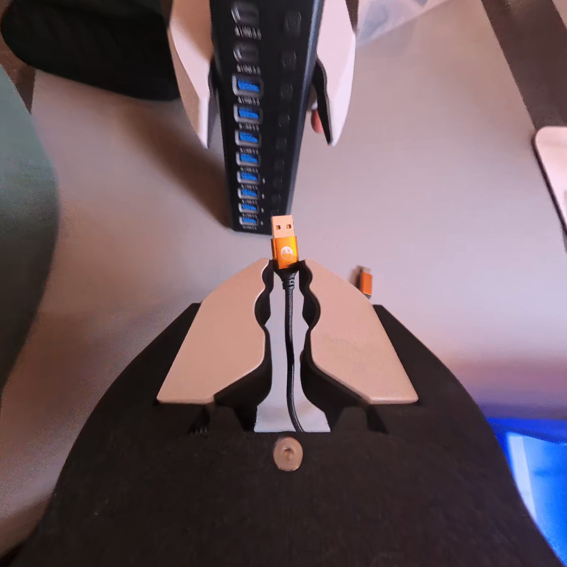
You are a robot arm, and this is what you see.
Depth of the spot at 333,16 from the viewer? 13.2 centimeters, roughly.
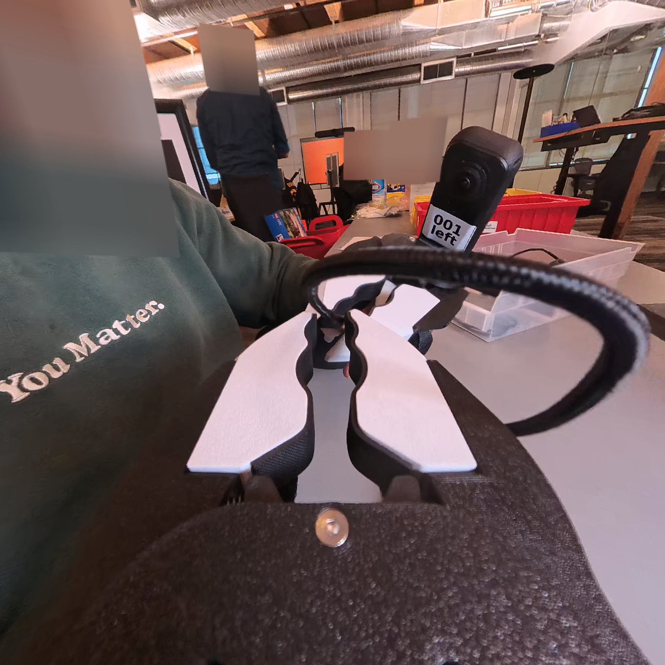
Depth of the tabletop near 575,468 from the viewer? 23.3 centimeters, roughly.
